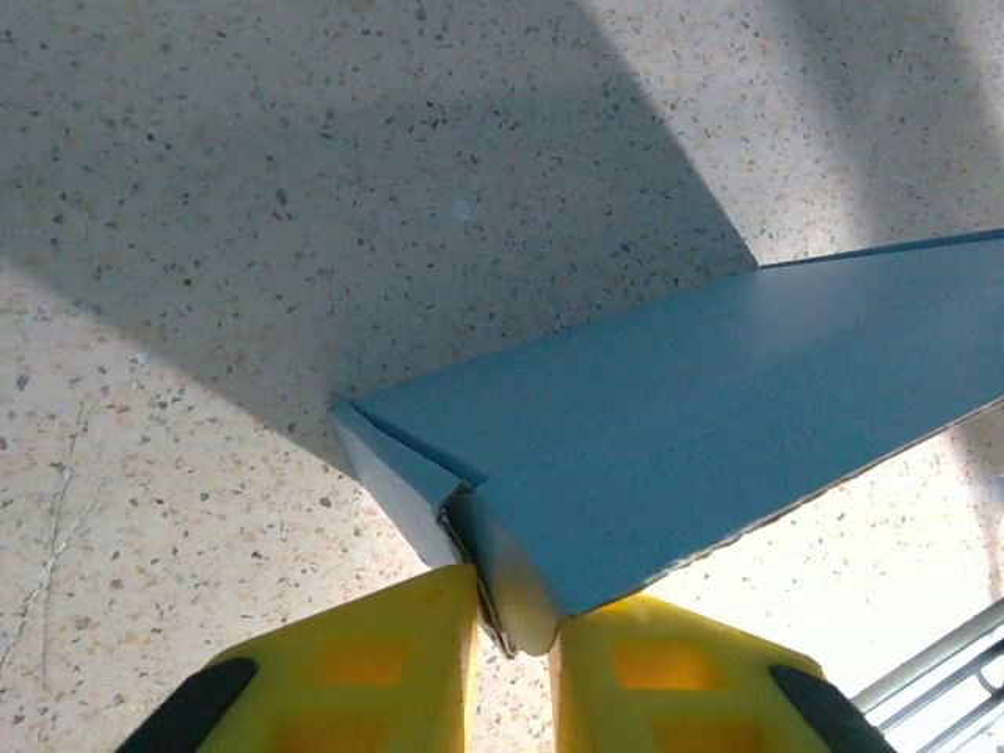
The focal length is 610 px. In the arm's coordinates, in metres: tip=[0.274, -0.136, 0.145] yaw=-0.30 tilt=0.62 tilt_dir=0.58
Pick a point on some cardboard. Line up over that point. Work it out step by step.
Cardboard: pixel (584, 458)
Where the gripper would land: (510, 599)
Offset right in the image ≈ 0.012 m
Offset up in the image ≈ 0.020 m
Image right, in the arm's axes = (cos(yaw), sin(yaw)) = (cos(-0.30), sin(-0.30)) = (0.955, -0.296)
Image up, in the arm's axes = (-sin(yaw), cos(yaw)) = (0.296, 0.955)
Move = offset right · image right + offset up · image up = 0.012 · (0.955, -0.296) + 0.020 · (0.296, 0.955) = (0.017, 0.016) m
New position = tip + move = (0.274, -0.136) + (0.017, 0.016) = (0.291, -0.120) m
Length of the move = √(0.017² + 0.016²) = 0.023 m
Lined up already (within 0.02 m)? 0.023 ≥ 0.02, so no
